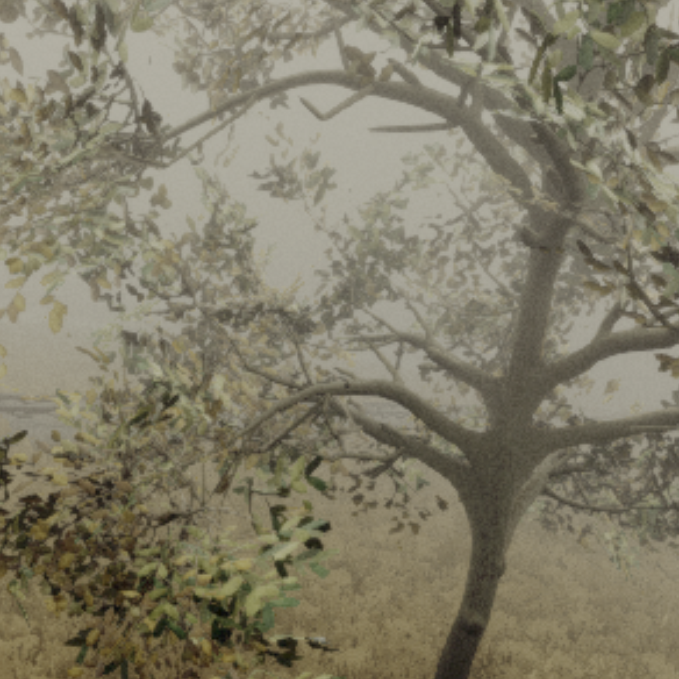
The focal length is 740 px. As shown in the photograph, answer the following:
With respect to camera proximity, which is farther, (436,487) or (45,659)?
(436,487)

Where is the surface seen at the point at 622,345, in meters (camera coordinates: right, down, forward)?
(2.96, 0.12, 8.30)

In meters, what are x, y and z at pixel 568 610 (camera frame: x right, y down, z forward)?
(3.91, 4.76, 12.92)

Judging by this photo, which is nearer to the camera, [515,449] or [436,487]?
[515,449]

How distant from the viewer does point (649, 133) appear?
9336mm

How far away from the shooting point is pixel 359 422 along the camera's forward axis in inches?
387

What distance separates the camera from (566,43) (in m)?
8.74

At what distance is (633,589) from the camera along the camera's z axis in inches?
622

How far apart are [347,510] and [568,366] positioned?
369 inches

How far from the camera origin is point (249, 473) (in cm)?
1825

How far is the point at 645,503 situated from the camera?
11199 mm

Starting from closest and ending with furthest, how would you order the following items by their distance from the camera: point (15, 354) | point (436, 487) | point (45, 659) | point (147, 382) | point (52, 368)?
point (45, 659)
point (147, 382)
point (436, 487)
point (52, 368)
point (15, 354)

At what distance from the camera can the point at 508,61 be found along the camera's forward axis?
20.1ft

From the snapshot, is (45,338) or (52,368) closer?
(52,368)

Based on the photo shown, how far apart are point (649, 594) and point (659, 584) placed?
1.60 m

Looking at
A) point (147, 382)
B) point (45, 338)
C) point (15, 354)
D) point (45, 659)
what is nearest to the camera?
point (45, 659)

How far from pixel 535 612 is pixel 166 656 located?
6978 mm

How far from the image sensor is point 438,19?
12.5 ft

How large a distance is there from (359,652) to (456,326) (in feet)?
18.6

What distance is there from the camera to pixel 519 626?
12.8 m

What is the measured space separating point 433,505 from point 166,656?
10670 mm

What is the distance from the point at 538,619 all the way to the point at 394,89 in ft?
30.0
